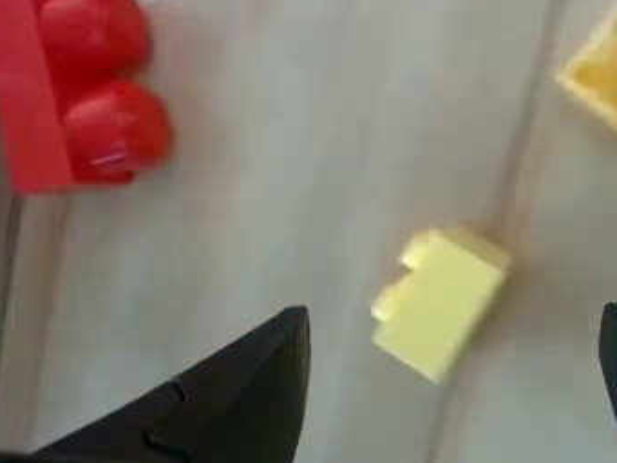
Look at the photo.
For the red brick @ 66,78 and the pale yellow brick @ 440,301, whose distance to the camera is larger? Tell me briefly.
That's the red brick.
Determine the distance from the pale yellow brick @ 440,301 to point 15,264. Round it. Tell me briefly.
Best guess: 16 cm.
Estimate depth: point 531,8. Round it. Tell me briefly.
15 cm from the camera.
Is point 160,20 in excess of 40 cm from the lens?
No
